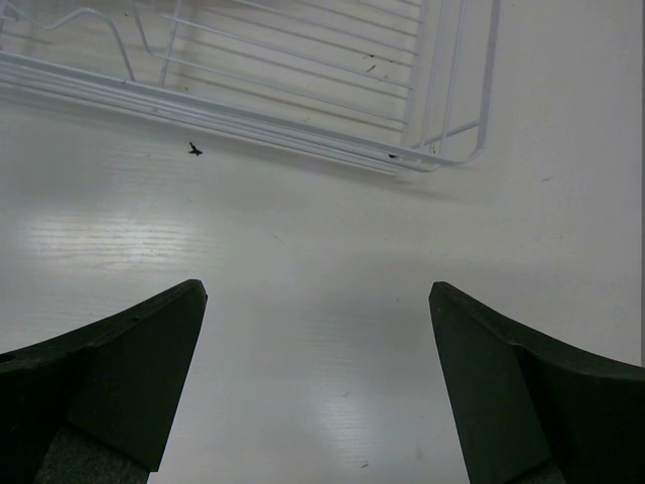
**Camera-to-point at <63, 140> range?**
29.3 centimeters

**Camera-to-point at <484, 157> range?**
36.6 centimeters

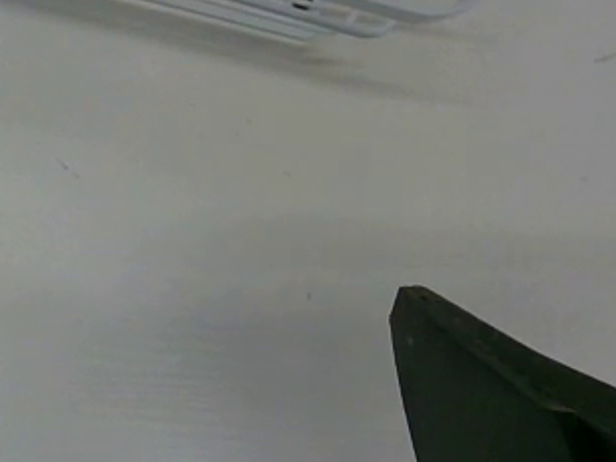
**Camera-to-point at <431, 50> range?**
36.5 centimeters

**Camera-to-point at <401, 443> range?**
36.0 centimeters

